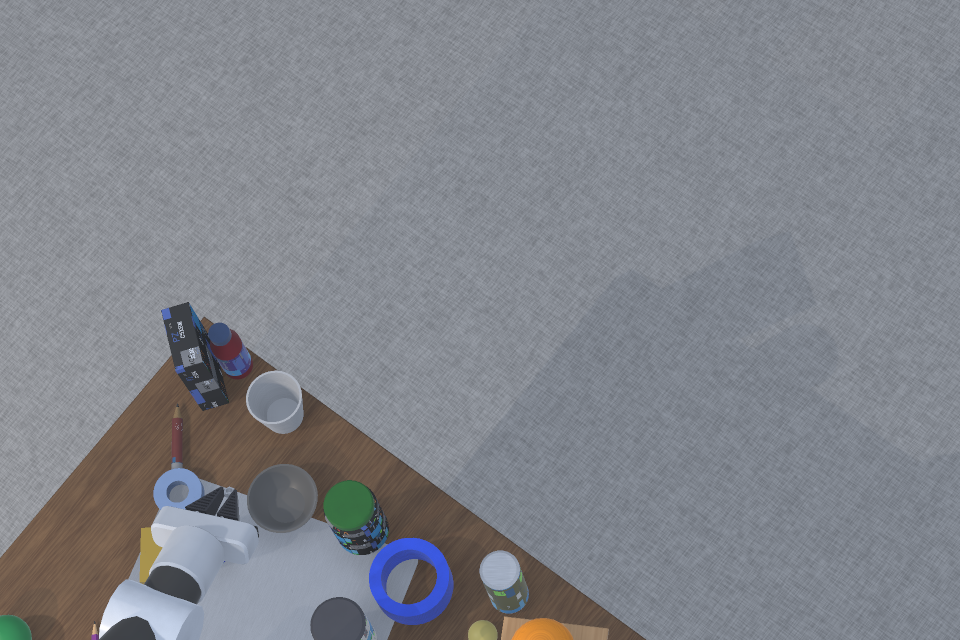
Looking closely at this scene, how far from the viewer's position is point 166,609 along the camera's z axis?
9.355 ft

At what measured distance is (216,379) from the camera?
336.0 centimetres

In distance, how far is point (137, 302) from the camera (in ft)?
13.80

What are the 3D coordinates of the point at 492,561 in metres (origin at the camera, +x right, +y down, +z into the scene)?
(0.016, 0.316, 3.162)

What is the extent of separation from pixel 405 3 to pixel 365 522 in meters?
1.42

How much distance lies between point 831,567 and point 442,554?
892mm

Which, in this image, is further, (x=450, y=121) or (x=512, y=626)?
(x=450, y=121)

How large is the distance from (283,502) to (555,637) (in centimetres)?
57.2

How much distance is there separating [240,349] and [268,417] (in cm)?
11.1

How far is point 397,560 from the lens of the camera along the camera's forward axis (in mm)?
3299

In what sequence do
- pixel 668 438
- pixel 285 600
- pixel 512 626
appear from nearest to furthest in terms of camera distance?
pixel 512 626
pixel 285 600
pixel 668 438

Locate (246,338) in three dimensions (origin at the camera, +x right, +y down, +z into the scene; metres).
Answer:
(-0.401, 0.032, 4.159)

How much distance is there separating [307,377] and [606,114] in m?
0.70

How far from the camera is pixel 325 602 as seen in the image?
10.475ft

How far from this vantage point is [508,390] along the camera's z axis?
4.07 m

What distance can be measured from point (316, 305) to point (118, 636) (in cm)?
141.6

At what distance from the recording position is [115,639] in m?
2.81

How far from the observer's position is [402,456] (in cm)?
405.0

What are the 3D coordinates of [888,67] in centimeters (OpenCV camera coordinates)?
(71.0, -43.9, 420.7)

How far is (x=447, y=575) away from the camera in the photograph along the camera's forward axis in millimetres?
3251

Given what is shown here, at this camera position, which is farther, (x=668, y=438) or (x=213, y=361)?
(x=668, y=438)

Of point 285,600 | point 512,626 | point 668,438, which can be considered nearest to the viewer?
point 512,626
